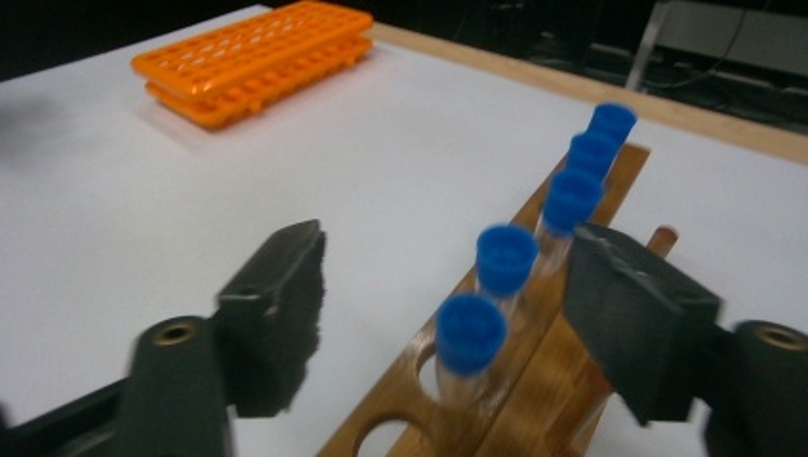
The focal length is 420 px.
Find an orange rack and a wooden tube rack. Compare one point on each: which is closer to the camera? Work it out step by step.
Orange rack: at (223, 73), depth ≈ 38.9 cm
Wooden tube rack: at (545, 379), depth ≈ 20.1 cm
Compare the depths: 20.1 < 38.9
Closer: wooden tube rack
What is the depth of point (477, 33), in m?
1.617
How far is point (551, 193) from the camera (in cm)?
13.4
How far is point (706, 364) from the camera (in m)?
0.065
